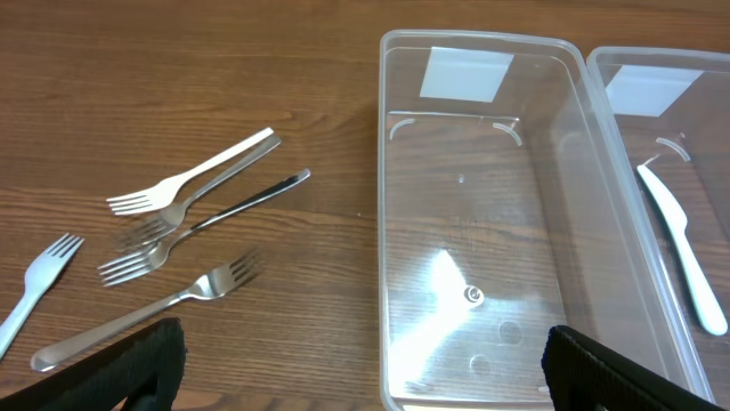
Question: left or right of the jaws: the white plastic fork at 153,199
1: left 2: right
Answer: 1

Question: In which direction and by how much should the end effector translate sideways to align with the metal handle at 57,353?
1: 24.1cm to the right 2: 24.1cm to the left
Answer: 2

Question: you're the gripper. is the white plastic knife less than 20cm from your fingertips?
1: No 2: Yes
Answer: 1

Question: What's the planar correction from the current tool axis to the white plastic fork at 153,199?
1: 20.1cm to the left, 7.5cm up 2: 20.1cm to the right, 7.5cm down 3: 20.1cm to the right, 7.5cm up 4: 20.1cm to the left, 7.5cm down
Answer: 4

